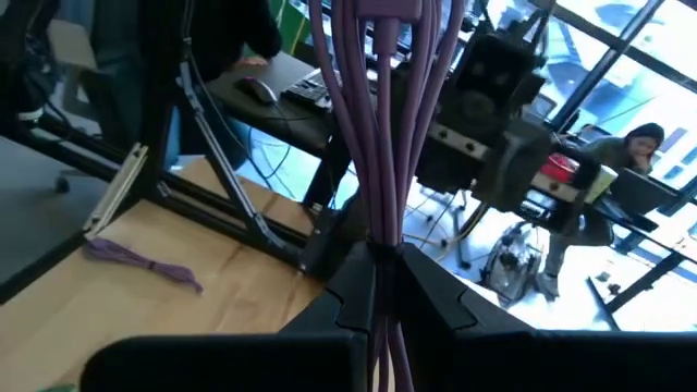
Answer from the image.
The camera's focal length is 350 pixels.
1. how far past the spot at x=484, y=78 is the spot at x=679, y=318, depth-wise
2.99 metres
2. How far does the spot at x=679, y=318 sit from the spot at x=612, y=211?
1.97 metres
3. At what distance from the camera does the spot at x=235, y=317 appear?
0.52 metres
